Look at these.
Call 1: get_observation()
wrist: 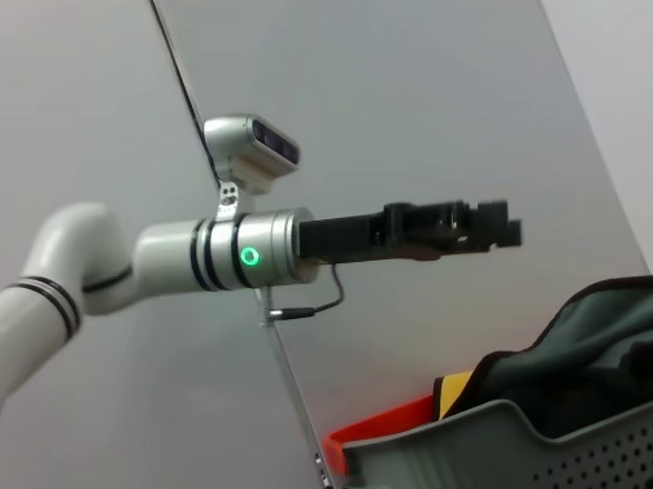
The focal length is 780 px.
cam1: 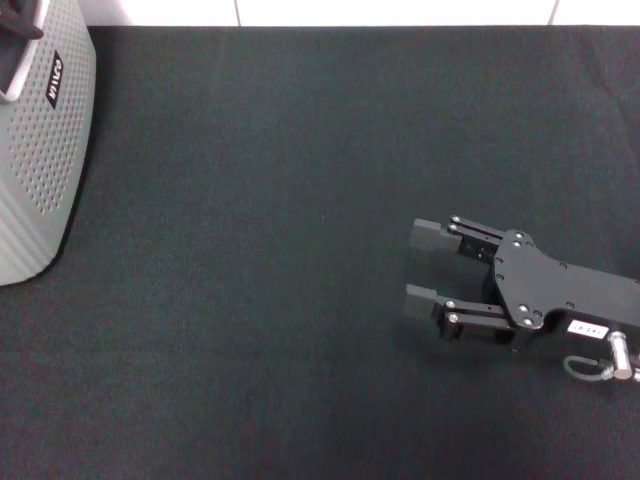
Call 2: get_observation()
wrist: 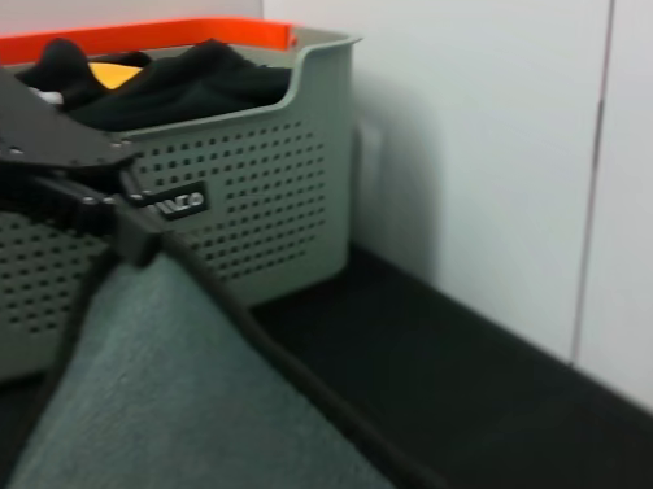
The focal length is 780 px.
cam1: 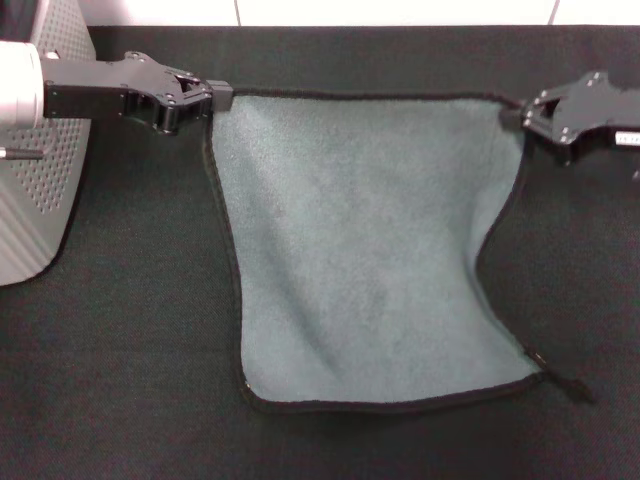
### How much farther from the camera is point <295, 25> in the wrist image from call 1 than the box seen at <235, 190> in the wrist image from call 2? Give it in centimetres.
23.6cm.

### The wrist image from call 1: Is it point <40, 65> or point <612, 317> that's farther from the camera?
Point <40, 65>.

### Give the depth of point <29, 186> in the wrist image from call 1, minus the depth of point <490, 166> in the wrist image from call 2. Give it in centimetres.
13.0cm.

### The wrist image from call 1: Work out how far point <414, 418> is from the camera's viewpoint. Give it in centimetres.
73.2cm.

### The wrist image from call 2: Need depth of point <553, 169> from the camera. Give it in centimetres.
54.6cm.

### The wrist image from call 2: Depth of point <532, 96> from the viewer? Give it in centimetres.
54.3cm.

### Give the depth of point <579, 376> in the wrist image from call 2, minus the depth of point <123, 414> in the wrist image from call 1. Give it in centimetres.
-15.4cm.

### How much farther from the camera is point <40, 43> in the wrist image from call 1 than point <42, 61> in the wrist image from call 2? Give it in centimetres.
21.5cm.

